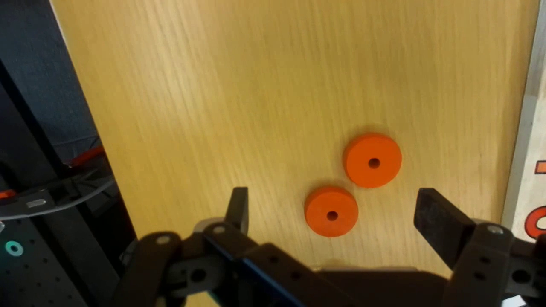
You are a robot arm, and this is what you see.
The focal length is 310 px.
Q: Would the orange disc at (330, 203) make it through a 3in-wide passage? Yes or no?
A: yes
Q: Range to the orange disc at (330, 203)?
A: Close to 21.2cm.
